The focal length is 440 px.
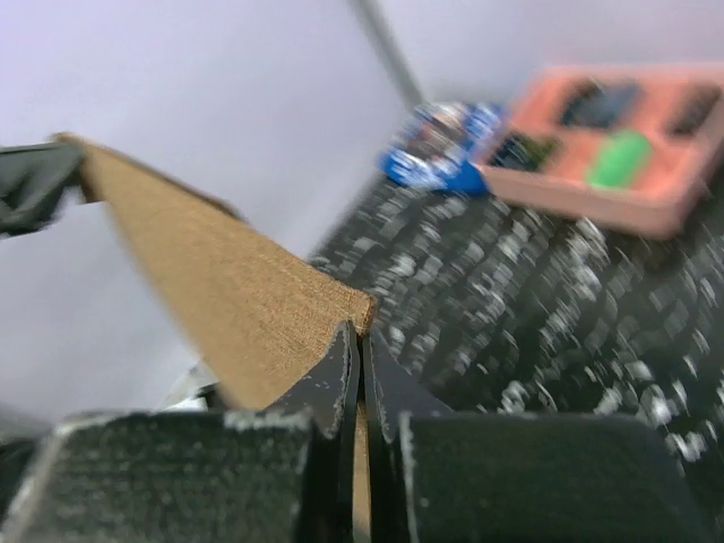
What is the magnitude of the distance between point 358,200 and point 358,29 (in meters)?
0.351

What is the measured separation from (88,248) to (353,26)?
66.3cm

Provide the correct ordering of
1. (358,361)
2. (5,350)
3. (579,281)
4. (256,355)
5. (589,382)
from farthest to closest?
(5,350) → (579,281) → (589,382) → (256,355) → (358,361)

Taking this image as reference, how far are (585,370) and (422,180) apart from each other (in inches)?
19.27

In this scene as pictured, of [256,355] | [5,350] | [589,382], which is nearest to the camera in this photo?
[256,355]

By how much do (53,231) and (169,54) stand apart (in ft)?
1.123

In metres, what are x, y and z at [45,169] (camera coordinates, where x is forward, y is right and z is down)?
(0.360, -0.264, -0.088)

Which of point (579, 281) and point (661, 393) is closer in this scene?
point (661, 393)

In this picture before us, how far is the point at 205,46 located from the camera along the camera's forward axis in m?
0.749

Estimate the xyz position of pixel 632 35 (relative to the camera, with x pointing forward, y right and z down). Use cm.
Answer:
(62.5, 38.0, -34.4)

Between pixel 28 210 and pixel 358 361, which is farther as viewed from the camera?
pixel 28 210

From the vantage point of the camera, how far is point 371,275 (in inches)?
32.64

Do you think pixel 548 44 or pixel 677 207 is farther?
pixel 548 44

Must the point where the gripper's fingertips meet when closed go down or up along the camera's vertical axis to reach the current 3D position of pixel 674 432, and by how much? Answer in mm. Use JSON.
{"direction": "down", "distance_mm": 146}

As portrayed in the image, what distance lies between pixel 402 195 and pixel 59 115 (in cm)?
60.0

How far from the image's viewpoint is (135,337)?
2.773 ft

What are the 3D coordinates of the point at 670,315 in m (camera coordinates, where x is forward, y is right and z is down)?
(0.530, 0.367, 0.047)

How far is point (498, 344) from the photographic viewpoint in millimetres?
623

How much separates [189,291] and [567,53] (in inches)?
28.88

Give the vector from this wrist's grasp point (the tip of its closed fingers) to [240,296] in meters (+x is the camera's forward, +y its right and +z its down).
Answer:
(0.058, -0.057, -0.010)

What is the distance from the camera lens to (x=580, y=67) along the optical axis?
72.0 centimetres

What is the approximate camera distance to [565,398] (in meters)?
0.537

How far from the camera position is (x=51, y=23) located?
0.619 metres

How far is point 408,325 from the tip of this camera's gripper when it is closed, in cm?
58.0

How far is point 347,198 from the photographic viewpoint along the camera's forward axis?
1.010 meters

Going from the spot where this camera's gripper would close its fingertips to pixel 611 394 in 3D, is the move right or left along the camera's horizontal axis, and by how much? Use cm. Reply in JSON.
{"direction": "right", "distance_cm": 28.9}

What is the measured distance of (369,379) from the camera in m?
0.096
